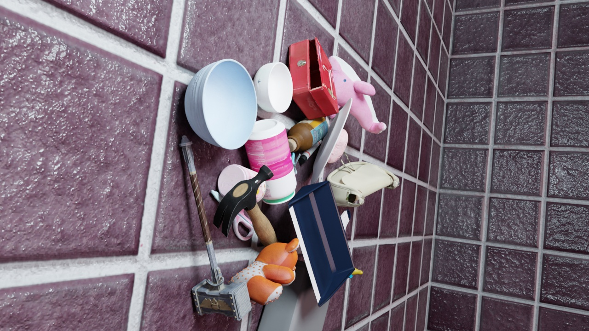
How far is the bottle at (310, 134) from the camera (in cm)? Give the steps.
Edges: (287, 132), (327, 132)
Physical span across the line of sight ≈ 9.7 cm
Apparent span = 327 − 287 = 40 px
Focal length ≈ 420 px
Depth = focal length × physical span / apparent span = 420 × 9.7 / 40 = 101.8 cm
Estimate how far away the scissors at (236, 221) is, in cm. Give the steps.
Edges: (215, 190), (245, 241)
Physical span across the line of sight ≈ 11.7 cm
Apparent span = √((245 − 215)² + (241 − 190)²) = 59 px
Depth = focal length × physical span / apparent span = 420 × 11.7 / 59 = 83.3 cm
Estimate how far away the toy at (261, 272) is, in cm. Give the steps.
Edges: (248, 292), (298, 244)
Physical span across the line of sight ≈ 13.9 cm
Apparent span = √((298 − 248)² + (292 − 244)²) = 69 px
Depth = focal length × physical span / apparent span = 420 × 13.9 / 69 = 84.6 cm
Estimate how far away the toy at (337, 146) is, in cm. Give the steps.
Edges: (345, 129), (330, 163)
Physical span across the line of sight ≈ 10.7 cm
Apparent span = √((345 − 330)² + (163 − 129)²) = 37 px
Depth = focal length × physical span / apparent span = 420 × 10.7 / 37 = 121.5 cm
